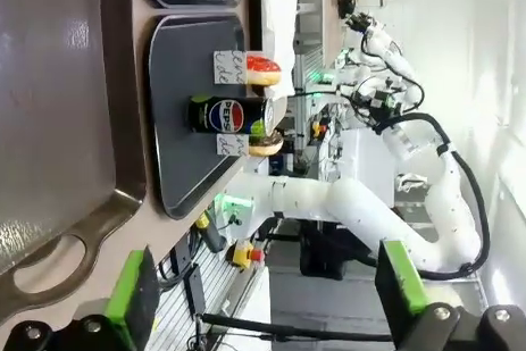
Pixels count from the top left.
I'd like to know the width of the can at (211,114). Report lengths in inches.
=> 1.8 in
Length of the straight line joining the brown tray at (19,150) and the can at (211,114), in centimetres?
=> 29.0 cm
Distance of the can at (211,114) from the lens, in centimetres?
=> 54.1 cm
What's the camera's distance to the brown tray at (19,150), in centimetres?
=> 27.9 cm
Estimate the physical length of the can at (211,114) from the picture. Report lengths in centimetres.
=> 11.6 cm
